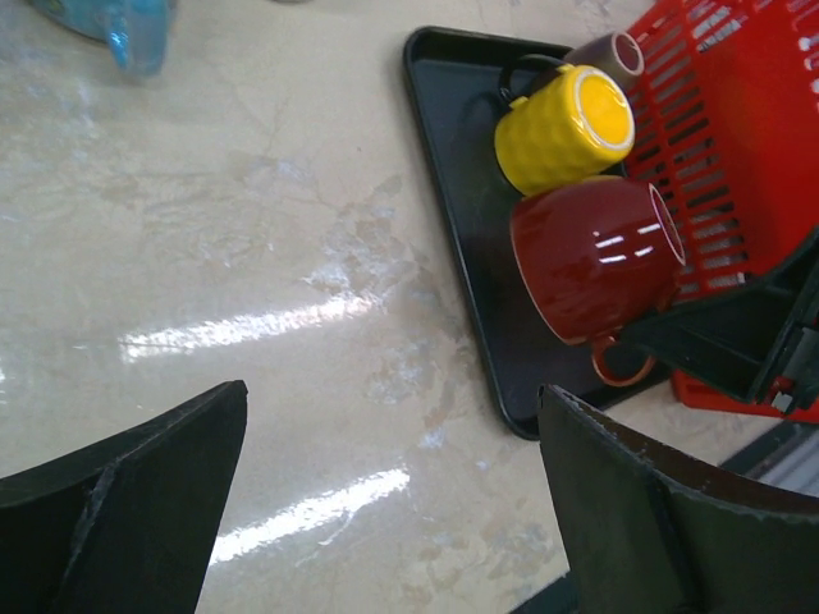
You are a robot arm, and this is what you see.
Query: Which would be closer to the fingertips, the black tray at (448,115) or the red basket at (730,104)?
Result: the black tray
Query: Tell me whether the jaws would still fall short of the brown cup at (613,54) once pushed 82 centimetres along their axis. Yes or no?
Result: no
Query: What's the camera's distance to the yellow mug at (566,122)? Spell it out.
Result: thirty-eight centimetres
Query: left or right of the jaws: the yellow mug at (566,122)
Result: right
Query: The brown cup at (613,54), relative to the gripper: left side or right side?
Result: right
